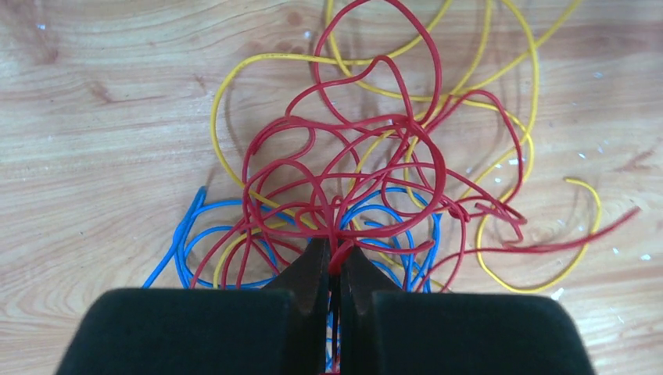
> What's the spatial distance between the spot at pixel (546, 192) and the spot at pixel (17, 108)?
(A) 142 mm (B) 238 mm (C) 399 mm
B
> Does the gap between the lens and the spot at pixel (533, 20) exceed 330 mm?
(A) Yes (B) No
B
> The spot at pixel (263, 63) — depth?
(A) 133 mm (B) 62 mm (C) 615 mm (D) 285 mm
A
